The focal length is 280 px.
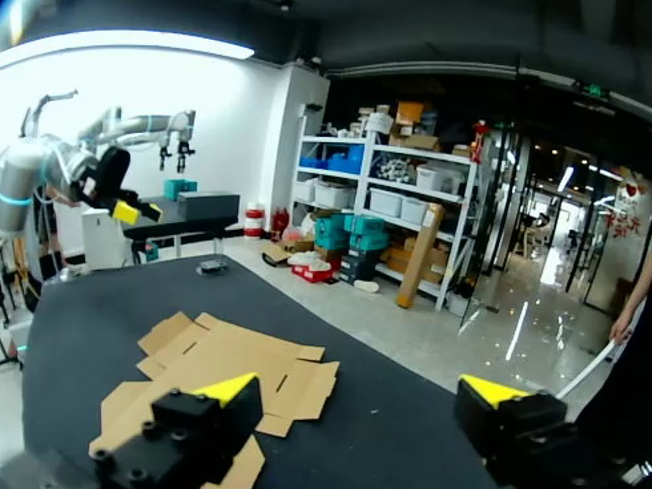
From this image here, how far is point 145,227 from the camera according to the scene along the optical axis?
1.221 m

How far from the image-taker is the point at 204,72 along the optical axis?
2.699m

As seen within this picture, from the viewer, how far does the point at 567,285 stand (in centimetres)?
326.0

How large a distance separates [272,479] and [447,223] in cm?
261.8

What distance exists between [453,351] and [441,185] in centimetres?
156.9

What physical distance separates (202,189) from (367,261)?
219.8 cm

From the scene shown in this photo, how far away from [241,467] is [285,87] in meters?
3.963

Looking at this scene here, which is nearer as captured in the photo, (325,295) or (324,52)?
(325,295)

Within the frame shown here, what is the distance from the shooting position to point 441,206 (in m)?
2.346

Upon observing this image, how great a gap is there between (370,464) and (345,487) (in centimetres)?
5.1

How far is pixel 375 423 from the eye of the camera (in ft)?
1.142

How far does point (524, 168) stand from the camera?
3525 mm

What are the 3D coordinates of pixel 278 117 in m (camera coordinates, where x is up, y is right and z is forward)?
(1.718, -0.669, 3.465)

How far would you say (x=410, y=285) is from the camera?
2.415 metres

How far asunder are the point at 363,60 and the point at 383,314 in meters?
3.110

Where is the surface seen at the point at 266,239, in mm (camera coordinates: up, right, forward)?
(74, -847, 3929)

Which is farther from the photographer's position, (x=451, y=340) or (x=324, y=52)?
(x=324, y=52)

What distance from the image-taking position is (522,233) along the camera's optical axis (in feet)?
14.673

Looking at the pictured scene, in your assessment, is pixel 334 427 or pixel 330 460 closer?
pixel 330 460

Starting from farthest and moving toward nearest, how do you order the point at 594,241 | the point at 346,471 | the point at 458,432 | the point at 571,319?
1. the point at 594,241
2. the point at 571,319
3. the point at 458,432
4. the point at 346,471

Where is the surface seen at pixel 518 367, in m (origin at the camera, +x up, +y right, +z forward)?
(-0.900, 1.421, 1.565)

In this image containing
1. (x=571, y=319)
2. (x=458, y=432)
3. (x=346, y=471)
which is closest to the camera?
(x=346, y=471)

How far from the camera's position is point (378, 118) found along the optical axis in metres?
2.698
